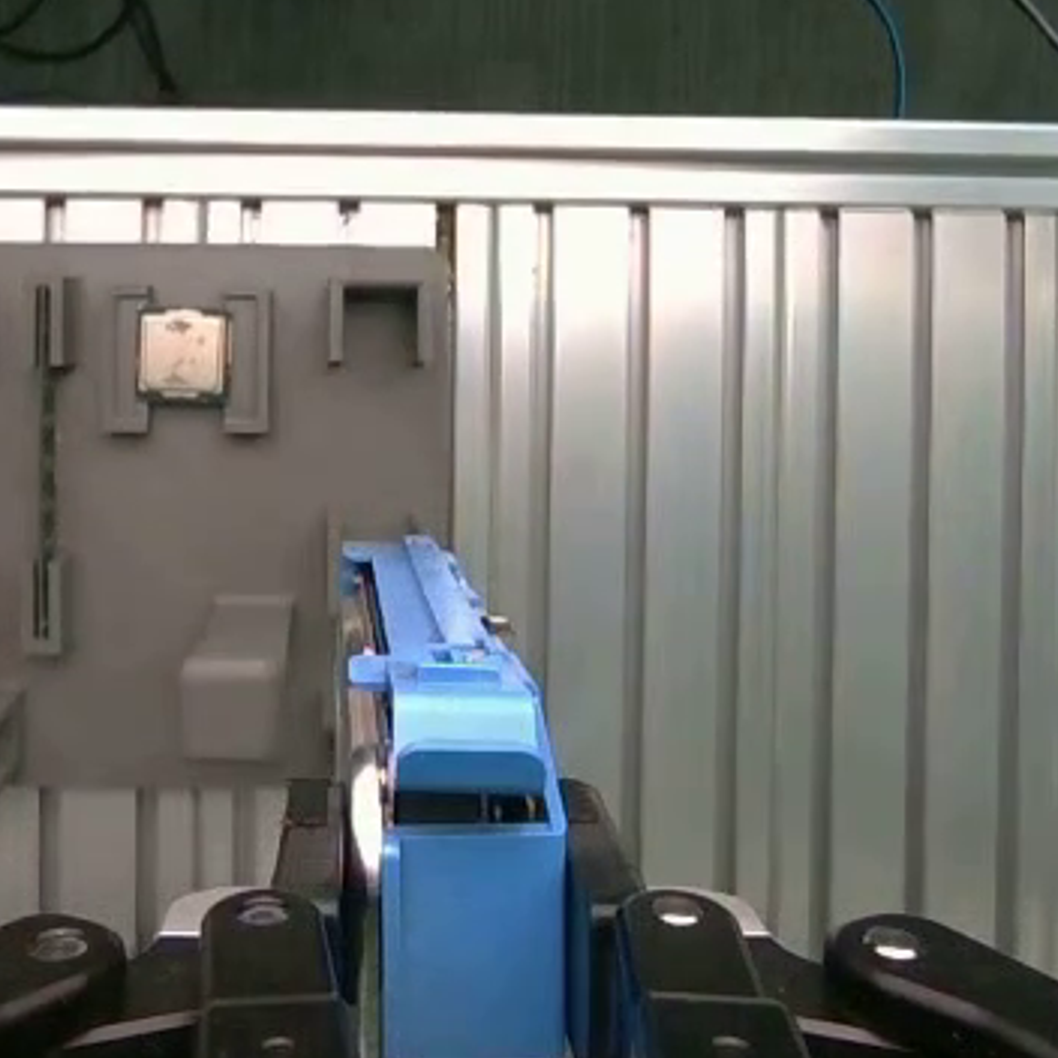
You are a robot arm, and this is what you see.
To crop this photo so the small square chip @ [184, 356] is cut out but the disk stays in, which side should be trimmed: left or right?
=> left
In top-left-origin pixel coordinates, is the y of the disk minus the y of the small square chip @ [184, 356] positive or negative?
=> positive
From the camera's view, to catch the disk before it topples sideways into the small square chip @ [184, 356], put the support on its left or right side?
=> left
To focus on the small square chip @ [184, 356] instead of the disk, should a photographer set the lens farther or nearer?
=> farther
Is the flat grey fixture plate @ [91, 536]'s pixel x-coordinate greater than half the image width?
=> no
